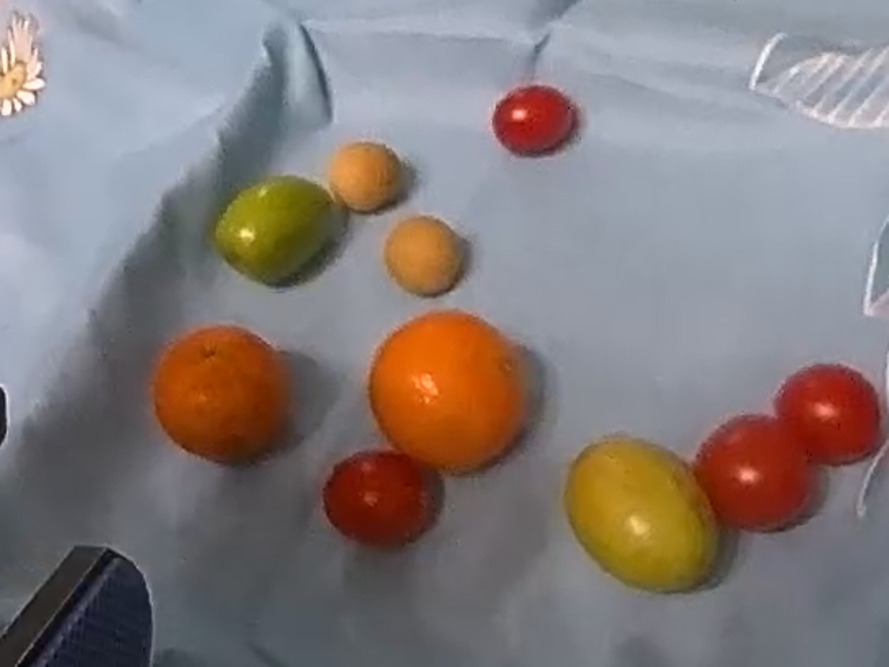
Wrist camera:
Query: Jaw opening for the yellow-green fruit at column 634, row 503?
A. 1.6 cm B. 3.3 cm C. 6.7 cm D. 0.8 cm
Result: B
